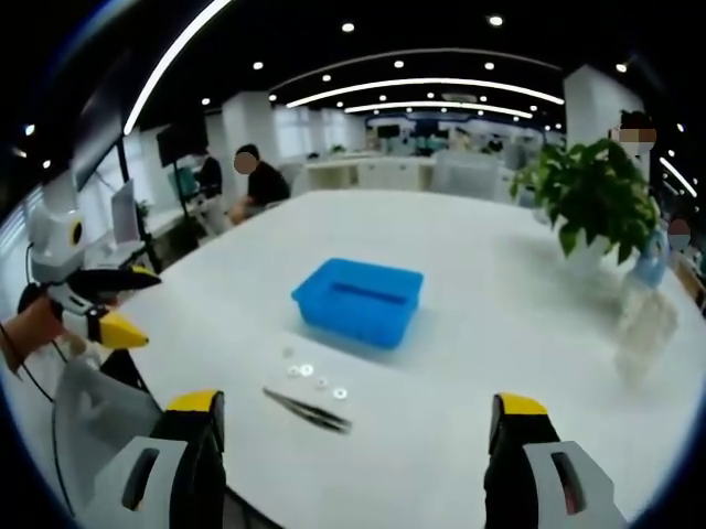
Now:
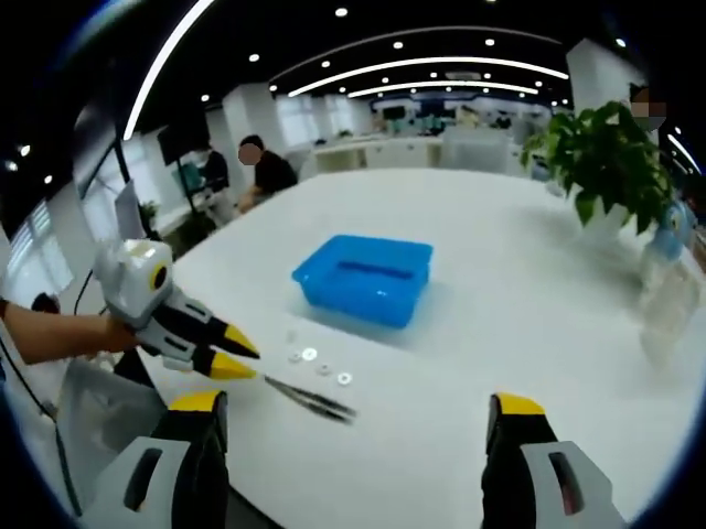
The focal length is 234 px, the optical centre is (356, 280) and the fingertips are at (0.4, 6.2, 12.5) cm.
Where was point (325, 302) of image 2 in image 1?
[321, 322]
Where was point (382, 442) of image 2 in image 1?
[375, 449]
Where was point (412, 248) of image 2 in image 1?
[404, 275]
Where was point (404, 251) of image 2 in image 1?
[397, 278]
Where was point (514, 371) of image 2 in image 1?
[497, 387]
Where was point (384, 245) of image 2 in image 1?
[378, 271]
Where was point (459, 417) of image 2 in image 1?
[449, 429]
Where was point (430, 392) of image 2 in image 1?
[419, 406]
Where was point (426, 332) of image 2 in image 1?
[416, 352]
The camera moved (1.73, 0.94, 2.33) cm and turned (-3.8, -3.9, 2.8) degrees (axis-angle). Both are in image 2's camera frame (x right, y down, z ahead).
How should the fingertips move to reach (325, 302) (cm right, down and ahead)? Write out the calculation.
Match in image 1: (321, 322)
Lens distortion: small
Corrected for the turn = (321, 322) rotated by (3.8, 3.9, -2.8) degrees = (339, 307)
Shift in x = 339 − 325 = 14 px
Pixels from centre = 339 − 356 = -17 px
Depth = (focal length × move right − pixels from centre × move ahead) / shift = (234 × 1.73 − (-17) × 2.33) / 14 = (404.82 − (-39.61)) / 14 = 444.43 / 14 = 31.7 cm
Right of the camera = (x − centre x) × depth / focal length = (325 − 356) × 31.7 / 234 = -4.2 cm
Down from the camera = (y − centre y) × depth / focal length = (302 − 280) × 31.7 / 234 = 3.0 cm
Offset = (right, down, depth) − fingertips = (-4.2, 3.0, 31.7) − (0.4, 6.2, 12.5) = (-4.6, -3.2, 19.2) cm
Would closing now pinch that exact spot? no
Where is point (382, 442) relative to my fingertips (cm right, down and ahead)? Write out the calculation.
Match in image 1: (375, 449)
Lens distortion: too large to triangulate
Estimated depth ≈ 17.4 cm
Right of the camera ≈ 2.3 cm
Down from the camera ≈ 14.6 cm
Offset = (right, down, depth) − fingertips = (2.3, 14.6, 17.4) − (0.4, 6.2, 12.5) = (1.9, 8.4, 4.9) cm
Would closing now pinch that exact spot? no
